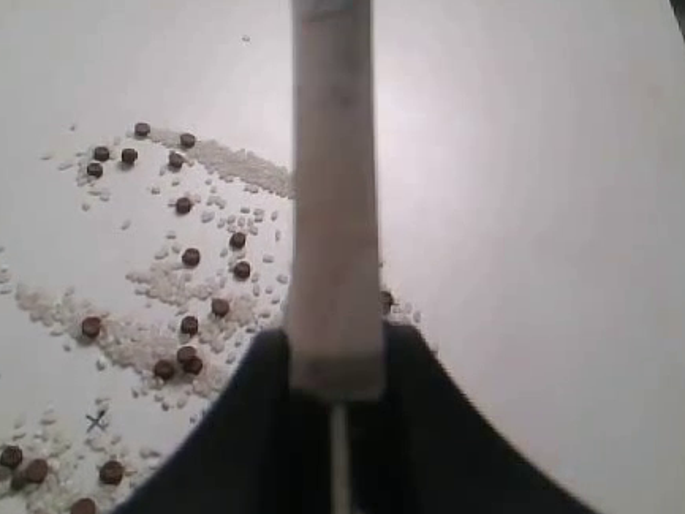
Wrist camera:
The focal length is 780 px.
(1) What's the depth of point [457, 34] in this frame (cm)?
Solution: I'd estimate 54.4 cm.
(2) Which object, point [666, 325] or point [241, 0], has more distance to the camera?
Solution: Point [241, 0], by depth.
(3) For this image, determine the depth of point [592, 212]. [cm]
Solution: Looks like 43.8 cm.
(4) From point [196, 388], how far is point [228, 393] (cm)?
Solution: approx 21.0 cm
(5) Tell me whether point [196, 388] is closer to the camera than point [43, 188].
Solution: yes
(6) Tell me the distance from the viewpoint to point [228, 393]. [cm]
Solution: 9.8 cm, roughly.
